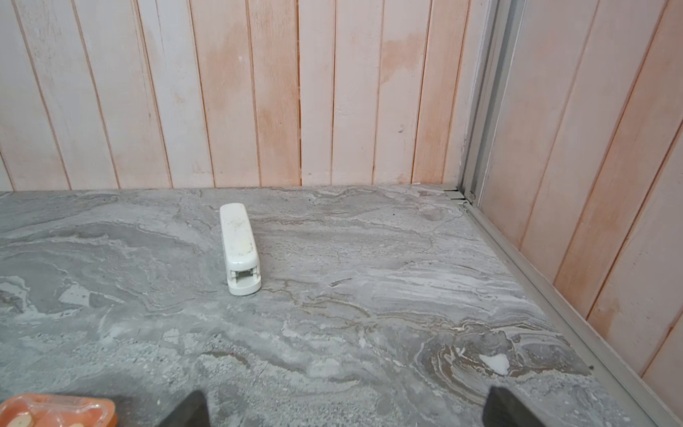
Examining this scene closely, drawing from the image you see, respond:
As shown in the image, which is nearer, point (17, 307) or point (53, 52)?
point (17, 307)

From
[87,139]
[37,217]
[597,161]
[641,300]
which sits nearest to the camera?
[641,300]

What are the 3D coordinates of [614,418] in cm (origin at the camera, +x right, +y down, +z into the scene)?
(18.7, 13.0, 22.5)

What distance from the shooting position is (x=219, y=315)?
0.302m

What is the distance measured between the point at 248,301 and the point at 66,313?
0.153m

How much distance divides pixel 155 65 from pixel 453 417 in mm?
527

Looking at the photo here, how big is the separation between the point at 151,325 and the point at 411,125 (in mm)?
424

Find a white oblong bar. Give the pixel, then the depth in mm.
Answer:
[241, 248], 319 mm

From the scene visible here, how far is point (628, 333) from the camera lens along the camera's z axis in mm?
318

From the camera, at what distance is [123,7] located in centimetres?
45.1

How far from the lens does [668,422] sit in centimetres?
25.7

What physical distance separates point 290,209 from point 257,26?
0.237 meters

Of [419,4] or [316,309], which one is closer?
[316,309]

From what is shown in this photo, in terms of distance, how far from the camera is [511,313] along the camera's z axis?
308 mm

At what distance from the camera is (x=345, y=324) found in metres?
0.295

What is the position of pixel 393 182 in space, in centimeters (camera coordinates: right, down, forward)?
(8.7, -5.0, 56.9)

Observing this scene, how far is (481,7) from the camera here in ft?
1.552

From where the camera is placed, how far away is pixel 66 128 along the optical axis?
20.01 inches
